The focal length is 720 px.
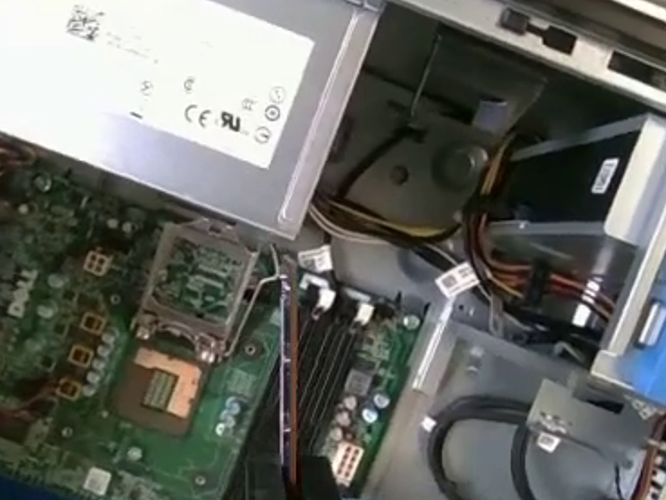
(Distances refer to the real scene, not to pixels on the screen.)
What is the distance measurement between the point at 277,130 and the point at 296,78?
0.057 ft

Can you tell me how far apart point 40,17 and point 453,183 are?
0.783 feet

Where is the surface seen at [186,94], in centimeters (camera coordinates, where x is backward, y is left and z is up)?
(-22.1, 4.6, 4.8)

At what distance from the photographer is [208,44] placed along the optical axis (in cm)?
22.2

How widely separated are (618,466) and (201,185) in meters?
0.253

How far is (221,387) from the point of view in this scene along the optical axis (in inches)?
14.41

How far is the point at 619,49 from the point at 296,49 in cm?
9.8

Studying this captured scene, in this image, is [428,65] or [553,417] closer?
[428,65]

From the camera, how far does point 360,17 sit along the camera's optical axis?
0.751ft

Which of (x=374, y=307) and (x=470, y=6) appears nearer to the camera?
(x=470, y=6)

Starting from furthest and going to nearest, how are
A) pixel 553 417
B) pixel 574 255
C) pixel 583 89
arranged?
pixel 553 417 > pixel 574 255 > pixel 583 89

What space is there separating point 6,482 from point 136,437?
7.2 centimetres

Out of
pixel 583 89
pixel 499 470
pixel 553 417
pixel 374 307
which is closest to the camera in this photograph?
pixel 583 89

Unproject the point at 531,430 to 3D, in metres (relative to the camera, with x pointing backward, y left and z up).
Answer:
(-0.380, -0.102, -0.094)

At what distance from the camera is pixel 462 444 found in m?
0.404

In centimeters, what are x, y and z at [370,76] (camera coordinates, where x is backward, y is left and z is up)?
(-38.3, -1.9, 9.0)

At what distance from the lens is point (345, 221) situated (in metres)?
0.373

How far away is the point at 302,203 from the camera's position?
22.8 centimetres

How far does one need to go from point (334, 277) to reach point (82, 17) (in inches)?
7.63

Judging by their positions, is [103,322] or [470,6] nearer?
[470,6]

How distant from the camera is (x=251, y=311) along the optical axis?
1.202 ft

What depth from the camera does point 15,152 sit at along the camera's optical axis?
0.287 metres

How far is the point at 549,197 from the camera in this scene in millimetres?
292
